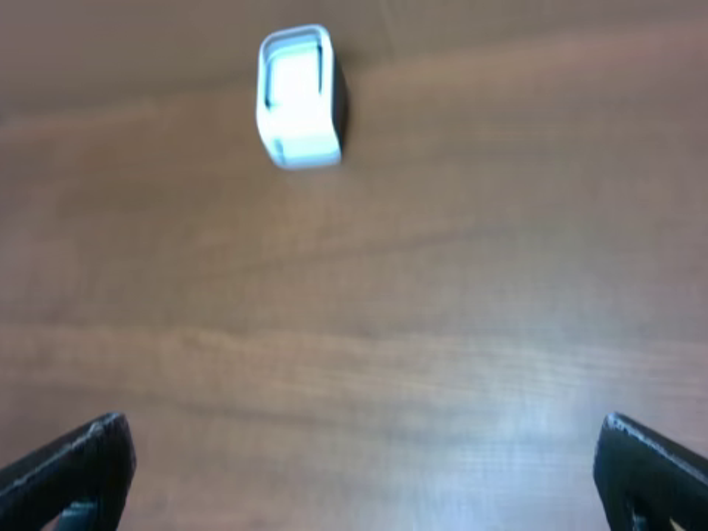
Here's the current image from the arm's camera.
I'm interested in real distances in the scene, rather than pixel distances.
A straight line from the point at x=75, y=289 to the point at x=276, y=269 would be 278 mm long.
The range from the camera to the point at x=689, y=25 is 496 mm.
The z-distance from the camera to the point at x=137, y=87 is 765 mm.
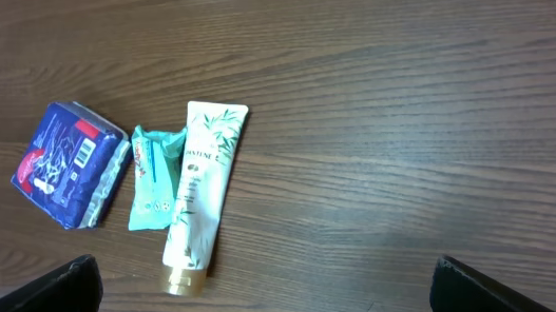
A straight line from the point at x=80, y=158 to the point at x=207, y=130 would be 160 mm long.
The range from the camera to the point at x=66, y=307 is 78 mm.
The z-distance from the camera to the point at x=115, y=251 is 436 mm.
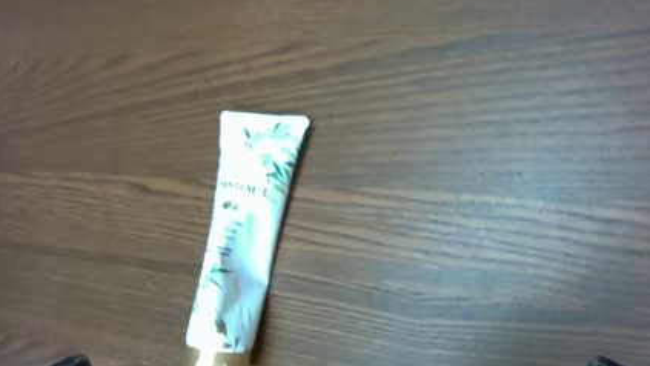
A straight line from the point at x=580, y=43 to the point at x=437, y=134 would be 115 mm long.
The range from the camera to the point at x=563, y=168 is 336 mm.
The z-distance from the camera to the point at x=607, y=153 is 328 mm.
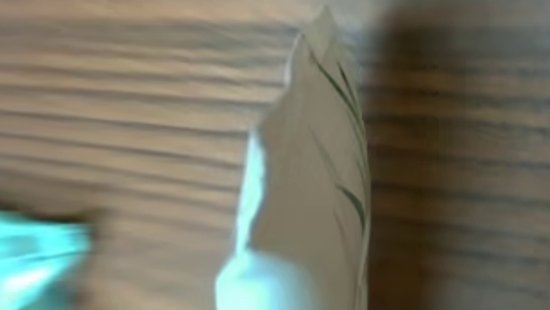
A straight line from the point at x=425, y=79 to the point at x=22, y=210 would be 150 mm long.
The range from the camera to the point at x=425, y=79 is 153 mm.
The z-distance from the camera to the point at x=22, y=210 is 214 mm.
